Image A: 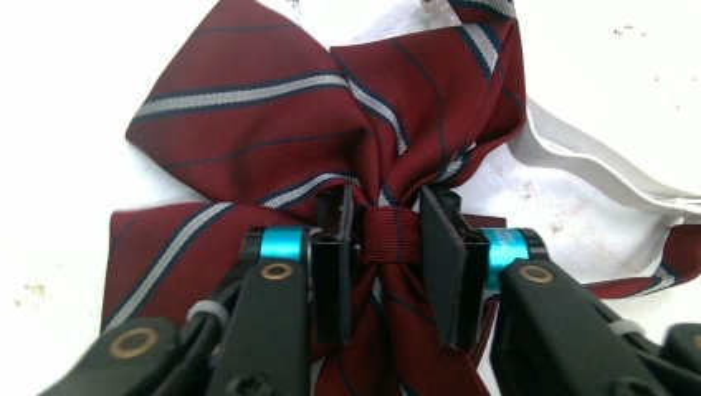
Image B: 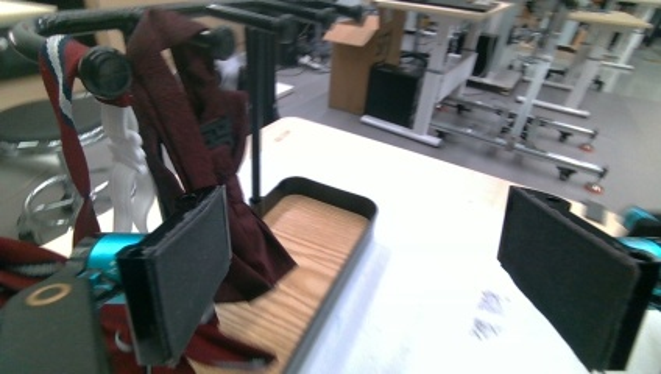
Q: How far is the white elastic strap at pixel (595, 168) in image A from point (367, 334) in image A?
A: 8 cm
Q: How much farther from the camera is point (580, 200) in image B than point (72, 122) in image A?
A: 144 cm
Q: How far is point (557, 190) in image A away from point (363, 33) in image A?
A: 9 cm
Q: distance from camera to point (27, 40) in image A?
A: 12 cm
